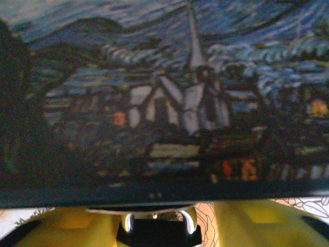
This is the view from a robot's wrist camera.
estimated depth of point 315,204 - 9.9 cm
